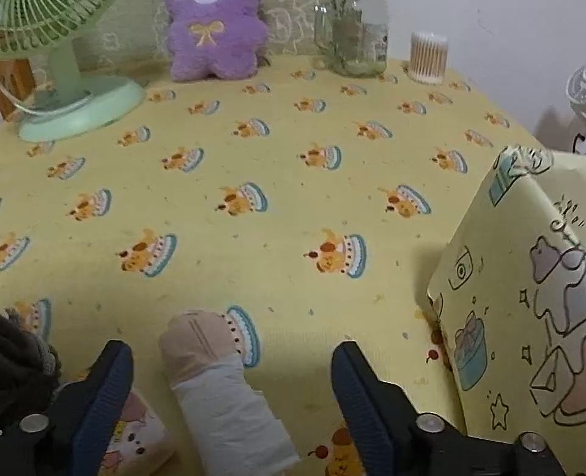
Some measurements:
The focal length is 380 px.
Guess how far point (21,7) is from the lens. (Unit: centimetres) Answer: approximately 22.5 cm
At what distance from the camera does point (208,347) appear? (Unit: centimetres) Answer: approximately 15.1 cm
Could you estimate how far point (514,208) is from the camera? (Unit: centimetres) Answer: approximately 11.4 cm
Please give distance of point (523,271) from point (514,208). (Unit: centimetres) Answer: approximately 2.2 cm
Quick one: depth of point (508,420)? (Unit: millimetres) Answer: approximately 103 mm
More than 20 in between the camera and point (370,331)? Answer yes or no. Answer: no
